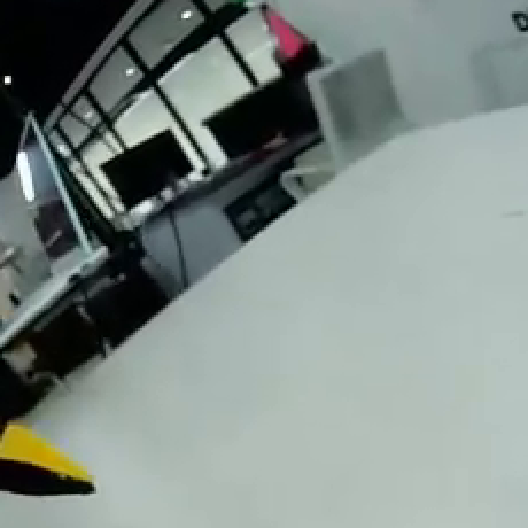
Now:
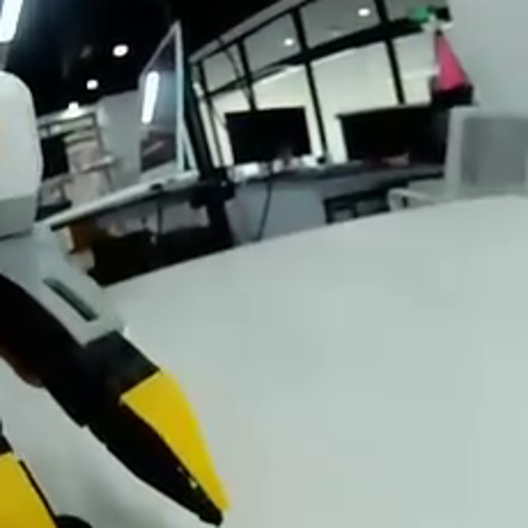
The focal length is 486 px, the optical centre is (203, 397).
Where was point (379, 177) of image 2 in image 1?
[266, 166]
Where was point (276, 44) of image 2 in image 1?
[119, 79]
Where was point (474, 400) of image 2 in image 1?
[440, 382]
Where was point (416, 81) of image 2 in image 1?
[261, 58]
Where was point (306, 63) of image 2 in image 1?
[153, 84]
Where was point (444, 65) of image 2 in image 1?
[280, 34]
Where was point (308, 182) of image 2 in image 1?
[203, 198]
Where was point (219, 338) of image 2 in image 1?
[194, 409]
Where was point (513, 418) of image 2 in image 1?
[480, 385]
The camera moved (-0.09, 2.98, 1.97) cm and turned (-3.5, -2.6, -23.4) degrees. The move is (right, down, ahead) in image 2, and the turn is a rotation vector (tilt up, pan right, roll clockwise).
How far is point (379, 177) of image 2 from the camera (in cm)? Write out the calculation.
Same point in image 1: (266, 166)
Lens distortion: too large to triangulate
Estimated depth: about 184.6 cm
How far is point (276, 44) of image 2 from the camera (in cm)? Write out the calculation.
Same point in image 1: (119, 79)
Lens distortion: too large to triangulate
Estimated depth: about 336.6 cm
